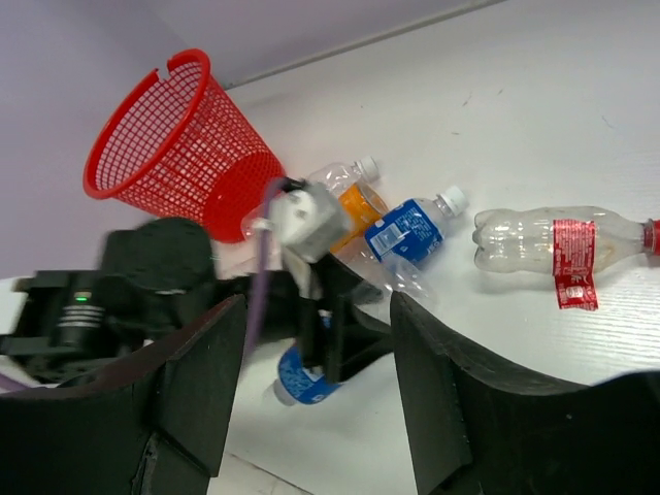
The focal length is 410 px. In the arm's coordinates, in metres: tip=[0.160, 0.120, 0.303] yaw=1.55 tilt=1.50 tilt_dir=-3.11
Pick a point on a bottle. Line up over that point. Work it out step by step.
Bottle: at (588, 237)
Going straight down, the gripper lands at: (508, 434)
Gap right in the picture ≈ 0.109 m
Gap up in the picture ≈ 0.130 m
Picture right, in the arm's axes = (cos(yaw), sin(yaw)) = (cos(1.55), sin(1.55)) = (0.021, 1.000)
Picture up, in the arm's axes = (-sin(yaw), cos(yaw)) = (-1.000, 0.021)
Move = gap right · picture right + gap up · picture up = 0.109 · (0.021, 1.000) + 0.130 · (-1.000, 0.021) = (-0.128, 0.112) m
Goal = tip + move = (0.160, 0.120) + (-0.128, 0.112) = (0.032, 0.232) m
Distance to move = √((-0.128)² + 0.112²) = 0.170 m
Lined up before the move (within 0.02 m)? 0.170 ≥ 0.02, so no
